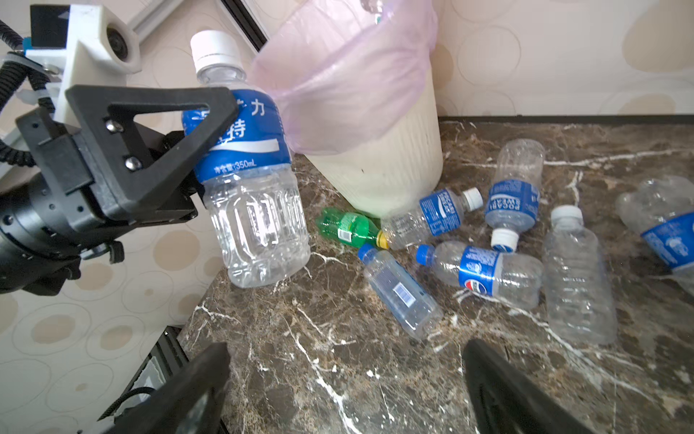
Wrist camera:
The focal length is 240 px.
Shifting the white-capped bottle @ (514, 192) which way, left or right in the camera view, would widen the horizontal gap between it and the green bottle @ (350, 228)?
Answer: right
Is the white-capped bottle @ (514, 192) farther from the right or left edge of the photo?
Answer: left
